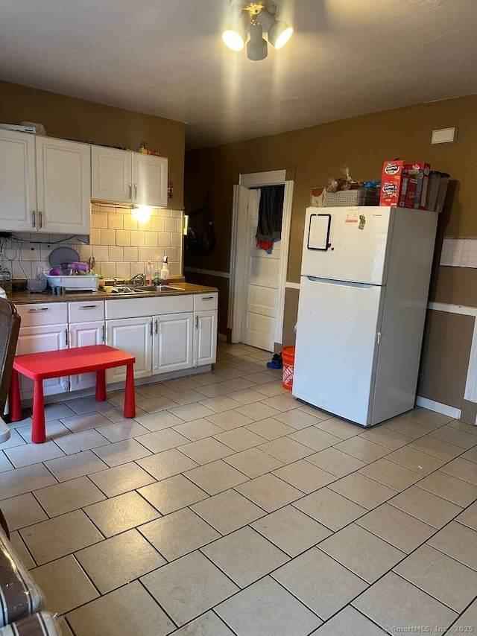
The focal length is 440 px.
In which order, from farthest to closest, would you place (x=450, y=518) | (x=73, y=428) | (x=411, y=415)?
1. (x=411, y=415)
2. (x=73, y=428)
3. (x=450, y=518)

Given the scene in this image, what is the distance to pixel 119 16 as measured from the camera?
2340 millimetres

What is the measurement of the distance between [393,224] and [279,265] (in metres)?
2.11

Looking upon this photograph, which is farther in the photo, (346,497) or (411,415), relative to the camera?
(411,415)

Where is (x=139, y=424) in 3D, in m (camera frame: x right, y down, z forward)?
(-0.70, 0.76, 3.17)

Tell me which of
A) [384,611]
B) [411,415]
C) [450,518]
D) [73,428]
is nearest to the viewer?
[384,611]

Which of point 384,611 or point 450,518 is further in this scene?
point 450,518

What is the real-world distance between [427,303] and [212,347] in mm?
1980

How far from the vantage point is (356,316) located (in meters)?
3.23

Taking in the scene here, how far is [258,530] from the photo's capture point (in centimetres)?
210

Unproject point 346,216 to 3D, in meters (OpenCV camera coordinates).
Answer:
(0.78, -0.74, 3.21)

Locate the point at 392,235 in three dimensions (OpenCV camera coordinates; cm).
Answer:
(105, -56, 304)

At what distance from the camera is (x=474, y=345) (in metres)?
3.39

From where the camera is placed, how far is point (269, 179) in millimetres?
4914

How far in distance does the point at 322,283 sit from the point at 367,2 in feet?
5.98

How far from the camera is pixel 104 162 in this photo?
3.72 meters

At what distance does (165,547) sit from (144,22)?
8.69 feet

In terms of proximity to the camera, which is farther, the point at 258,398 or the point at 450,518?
the point at 258,398

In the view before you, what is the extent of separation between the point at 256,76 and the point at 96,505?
288 centimetres

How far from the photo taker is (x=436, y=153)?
11.5ft

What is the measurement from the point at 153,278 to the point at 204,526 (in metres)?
2.80

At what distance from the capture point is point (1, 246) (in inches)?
139

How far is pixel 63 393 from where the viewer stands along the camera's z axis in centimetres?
351
